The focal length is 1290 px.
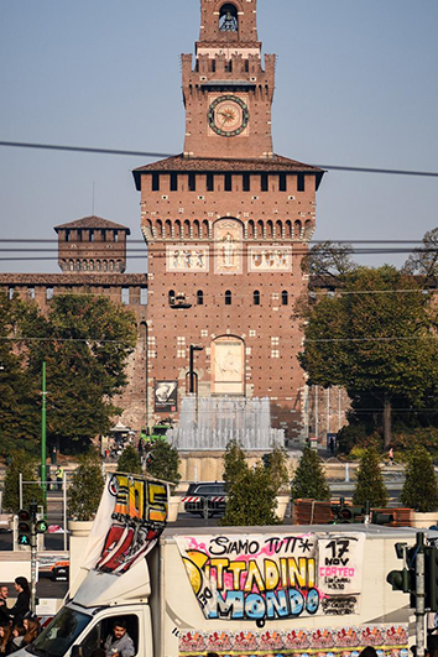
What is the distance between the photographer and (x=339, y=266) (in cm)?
7673

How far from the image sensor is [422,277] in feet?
244

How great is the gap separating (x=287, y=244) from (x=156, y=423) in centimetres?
1335

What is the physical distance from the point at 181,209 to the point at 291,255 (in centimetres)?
700

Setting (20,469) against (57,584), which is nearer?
(57,584)

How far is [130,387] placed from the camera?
79285 mm

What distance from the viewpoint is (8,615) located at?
16923 millimetres

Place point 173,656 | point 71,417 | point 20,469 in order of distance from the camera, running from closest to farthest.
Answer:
point 173,656
point 20,469
point 71,417

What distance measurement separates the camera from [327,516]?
30.2m

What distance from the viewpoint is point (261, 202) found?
75.9m

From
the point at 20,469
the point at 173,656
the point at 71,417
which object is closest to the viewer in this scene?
the point at 173,656

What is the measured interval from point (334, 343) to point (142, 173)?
609 inches

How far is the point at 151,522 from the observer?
46.1 feet

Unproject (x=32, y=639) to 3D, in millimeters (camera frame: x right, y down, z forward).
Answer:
(-2100, 3501, 14465)

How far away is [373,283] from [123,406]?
18.6 metres

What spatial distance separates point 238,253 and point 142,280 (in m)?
6.53

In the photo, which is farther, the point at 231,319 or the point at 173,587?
the point at 231,319

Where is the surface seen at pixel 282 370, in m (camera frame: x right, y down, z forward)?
(3.69, 2.44, 74.59)

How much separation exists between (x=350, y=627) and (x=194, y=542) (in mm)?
2023

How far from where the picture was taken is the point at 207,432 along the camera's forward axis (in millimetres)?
66944

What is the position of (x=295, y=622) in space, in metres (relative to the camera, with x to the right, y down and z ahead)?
(0.83, 3.21, 13.95)

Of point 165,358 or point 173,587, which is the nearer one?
point 173,587

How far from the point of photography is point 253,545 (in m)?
13.9
